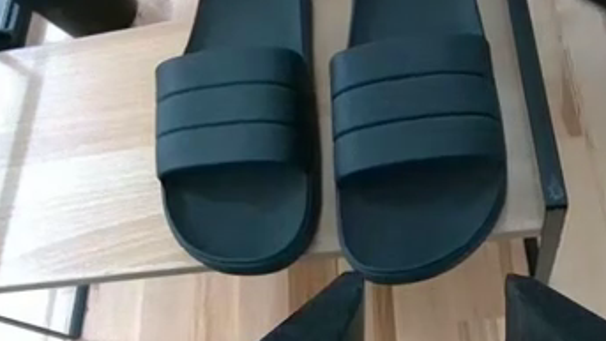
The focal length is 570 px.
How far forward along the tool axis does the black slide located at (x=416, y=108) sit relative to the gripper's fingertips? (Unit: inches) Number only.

7.8

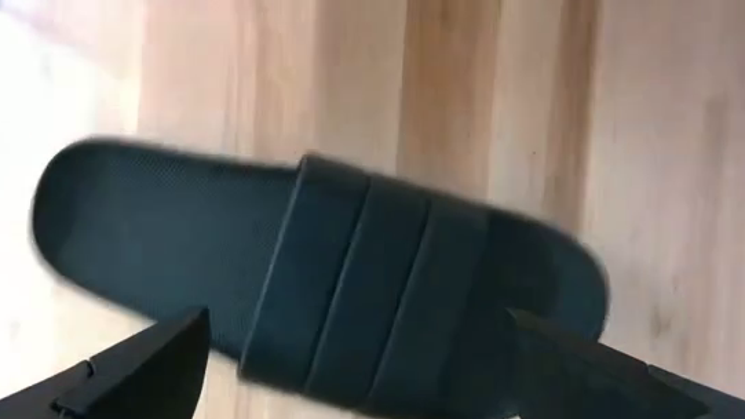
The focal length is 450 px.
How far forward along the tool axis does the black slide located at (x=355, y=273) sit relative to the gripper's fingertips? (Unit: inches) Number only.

3.0

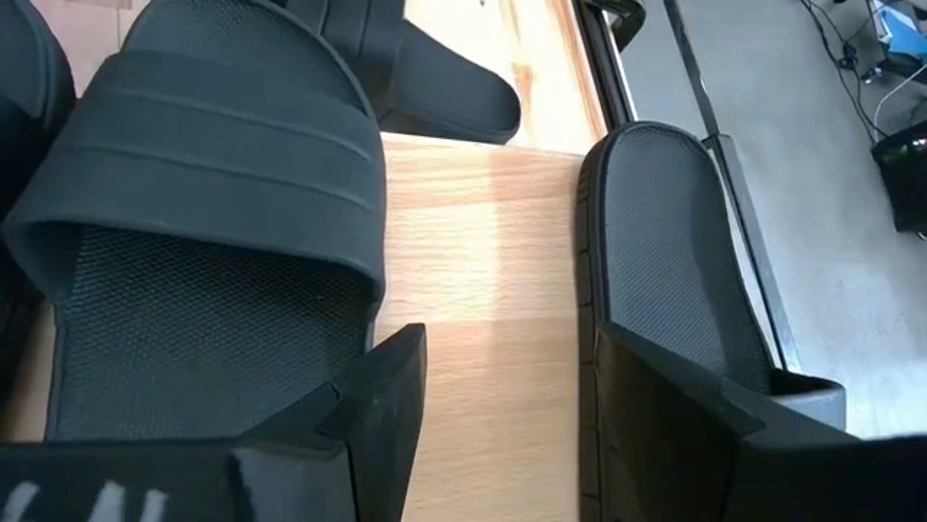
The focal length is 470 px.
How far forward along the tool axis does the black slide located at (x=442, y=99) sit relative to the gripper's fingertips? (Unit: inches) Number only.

12.5

